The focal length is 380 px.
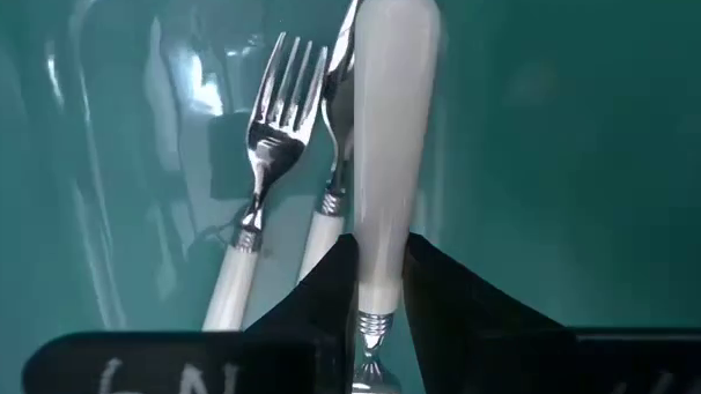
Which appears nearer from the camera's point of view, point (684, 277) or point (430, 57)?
point (430, 57)

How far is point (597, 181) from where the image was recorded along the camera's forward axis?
0.173 metres

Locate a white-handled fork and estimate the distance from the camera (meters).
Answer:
(262, 193), 0.150 meters

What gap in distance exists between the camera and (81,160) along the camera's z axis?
14.7cm

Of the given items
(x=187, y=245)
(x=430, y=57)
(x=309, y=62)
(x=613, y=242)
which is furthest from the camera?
(x=613, y=242)

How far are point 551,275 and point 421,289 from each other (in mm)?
133

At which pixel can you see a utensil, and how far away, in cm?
[382, 147], 8.7 cm

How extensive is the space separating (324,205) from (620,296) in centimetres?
16.7

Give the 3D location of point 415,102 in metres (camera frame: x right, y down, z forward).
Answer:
(0.014, -0.021, 0.083)

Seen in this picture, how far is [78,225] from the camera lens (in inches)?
6.11

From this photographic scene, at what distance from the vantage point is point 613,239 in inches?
7.30

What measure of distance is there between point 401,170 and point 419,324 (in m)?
0.036

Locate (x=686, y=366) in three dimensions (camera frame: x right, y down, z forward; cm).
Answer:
(3.2, 1.6, 3.6)

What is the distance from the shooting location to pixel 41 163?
5.83 inches

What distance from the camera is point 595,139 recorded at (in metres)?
0.166

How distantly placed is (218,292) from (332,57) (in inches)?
4.19

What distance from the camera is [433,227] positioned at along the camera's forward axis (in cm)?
16.9

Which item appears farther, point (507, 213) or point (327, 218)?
point (507, 213)

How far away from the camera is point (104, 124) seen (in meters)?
0.144
